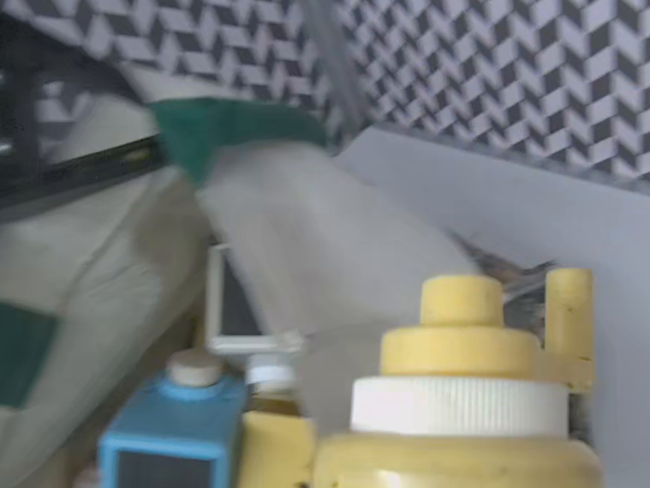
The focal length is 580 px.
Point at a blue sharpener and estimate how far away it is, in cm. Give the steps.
Pixel: (169, 439)
Edges: (98, 449), (236, 460)
Span in pixels = √((236 - 98)² + (460 - 449)²) = 138 px
True span ≈ 6.2 cm
Distance from the camera = focal length · true span / span in pixels = 580 · 6.2 / 138 = 26.1 cm
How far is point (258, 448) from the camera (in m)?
0.29
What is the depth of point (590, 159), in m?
0.57
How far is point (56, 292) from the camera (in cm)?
23.9
